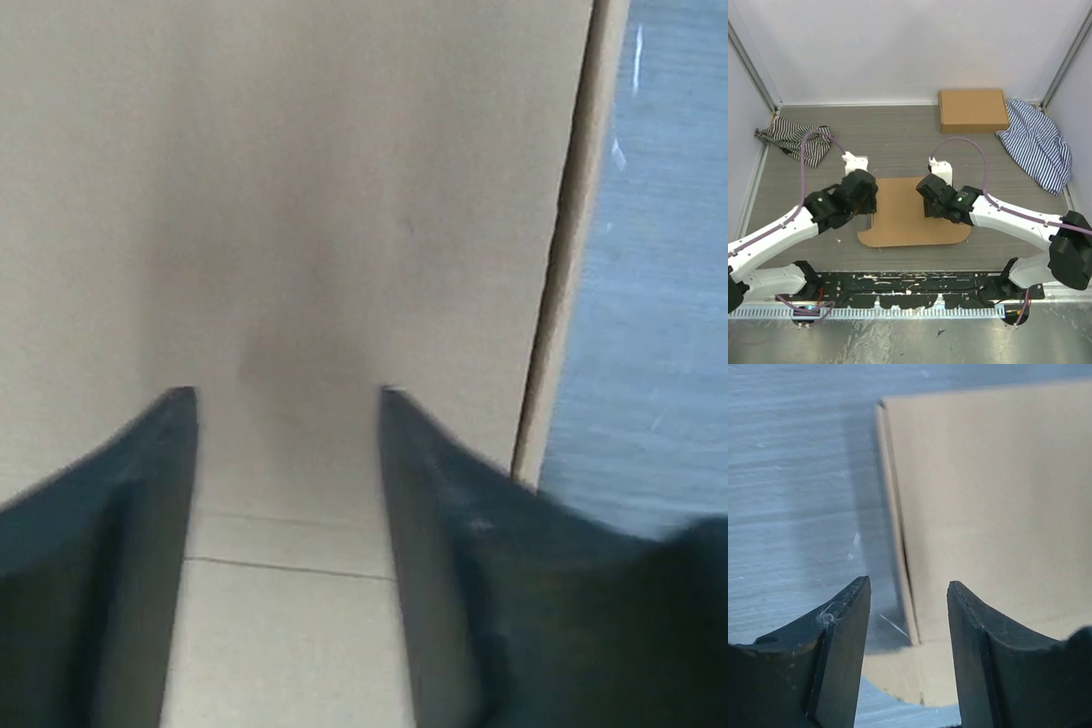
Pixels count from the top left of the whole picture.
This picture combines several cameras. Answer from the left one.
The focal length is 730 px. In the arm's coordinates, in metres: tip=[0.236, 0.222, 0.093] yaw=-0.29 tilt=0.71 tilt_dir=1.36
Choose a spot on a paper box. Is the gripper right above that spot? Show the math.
Paper box: at (80, 138)
Where the gripper would land: (299, 339)
Offset right in the picture ≈ -0.063 m
Offset up in the picture ≈ 0.056 m
Picture right, in the arm's axes = (cos(yaw), sin(yaw)) = (cos(-0.29), sin(-0.29)) = (0.958, -0.286)
Picture up, in the arm's axes = (-sin(yaw), cos(yaw)) = (0.286, 0.958)
Move = offset right * picture right + offset up * picture up = -0.063 * (0.958, -0.286) + 0.056 * (0.286, 0.958) = (-0.044, 0.072) m
Goal = tip + move = (0.236, 0.222) + (-0.044, 0.072) = (0.192, 0.294) m
Length of the move = sqrt((-0.044)^2 + 0.072^2) = 0.084 m
Lined up (within 0.02 m)? 0.084 >= 0.02, so no
